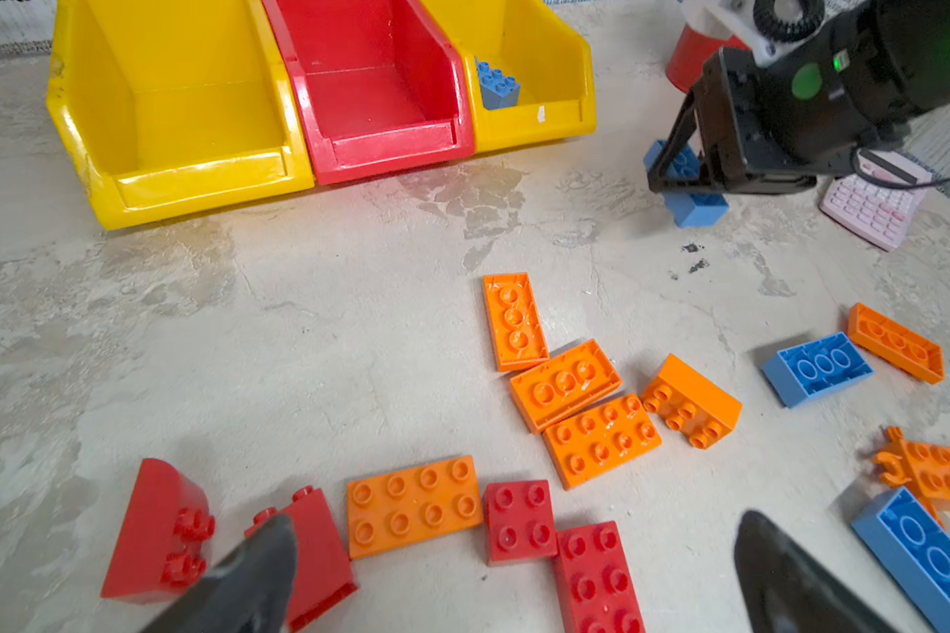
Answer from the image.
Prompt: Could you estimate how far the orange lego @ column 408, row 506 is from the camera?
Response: Approximately 220 mm.

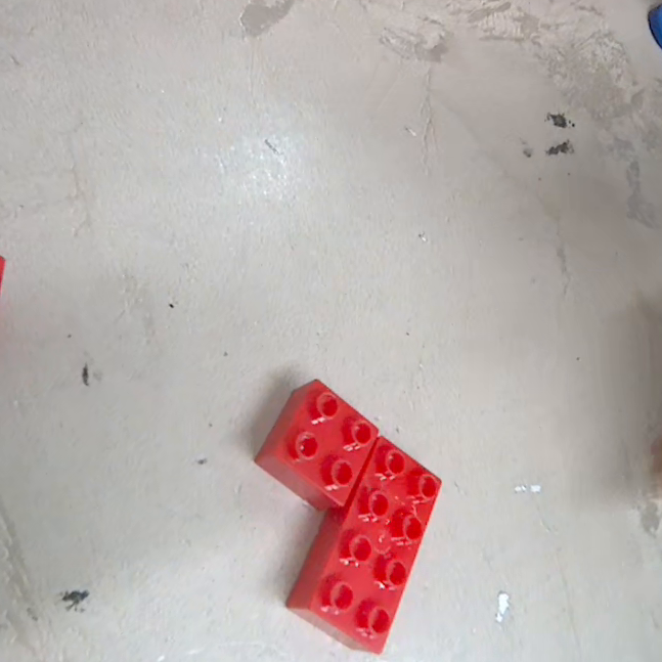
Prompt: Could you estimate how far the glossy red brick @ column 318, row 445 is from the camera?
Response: Approximately 240 mm.

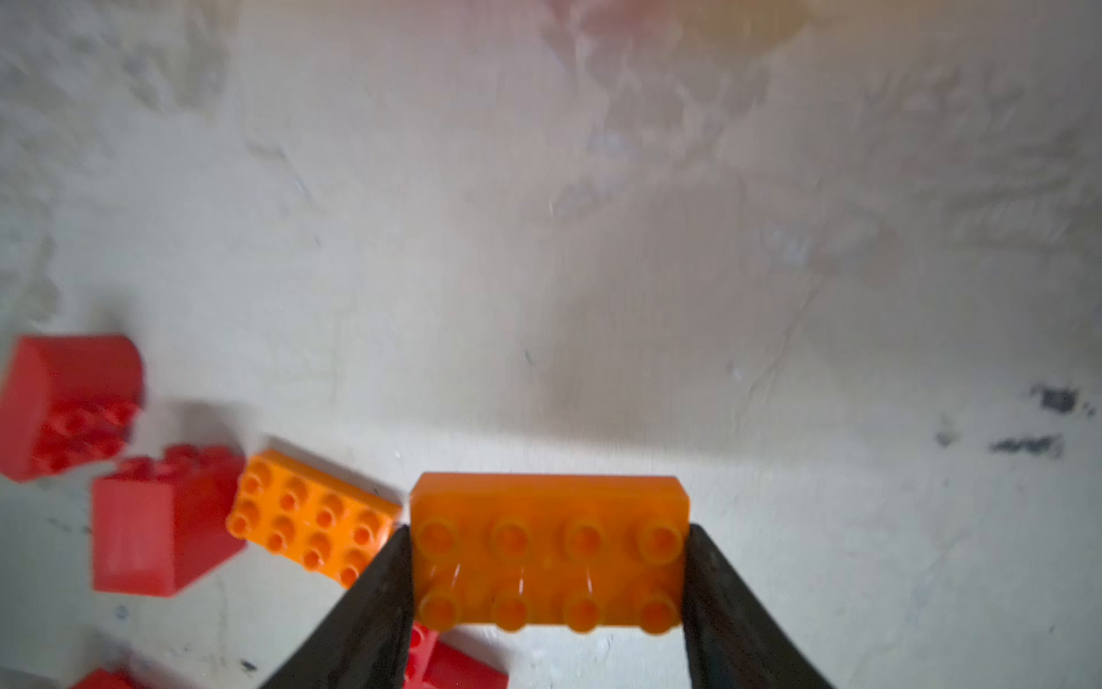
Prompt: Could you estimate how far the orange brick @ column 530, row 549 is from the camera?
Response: Approximately 86 mm.

